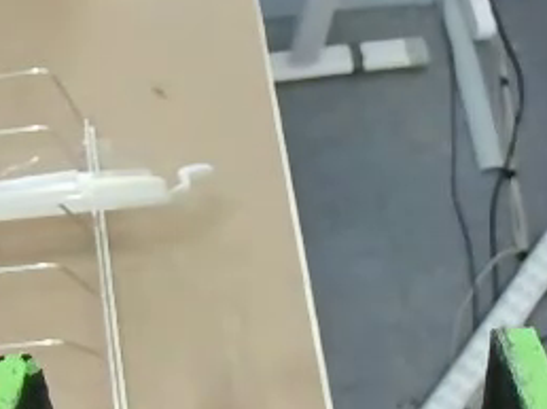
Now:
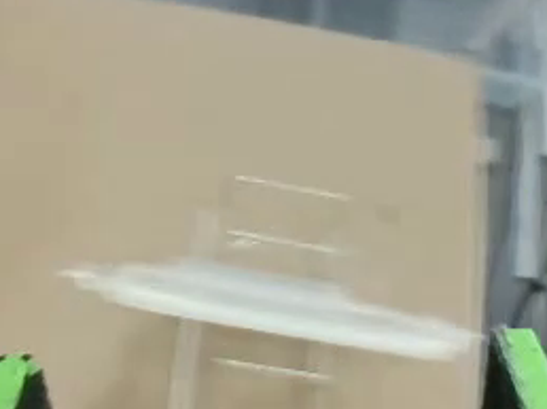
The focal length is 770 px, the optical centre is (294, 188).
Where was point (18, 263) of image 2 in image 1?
out of view
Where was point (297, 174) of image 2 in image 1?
[46, 79]
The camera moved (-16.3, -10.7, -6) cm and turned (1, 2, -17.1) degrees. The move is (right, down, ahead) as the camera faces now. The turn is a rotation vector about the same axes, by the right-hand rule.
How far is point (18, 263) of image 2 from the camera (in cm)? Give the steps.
Same point in image 1: out of view, so can't triangulate
Estimated depth: about 49.9 cm
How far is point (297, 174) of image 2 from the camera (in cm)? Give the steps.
Same point in image 1: (46, 79)
Lens distortion: too large to triangulate
Estimated depth: about 56.9 cm
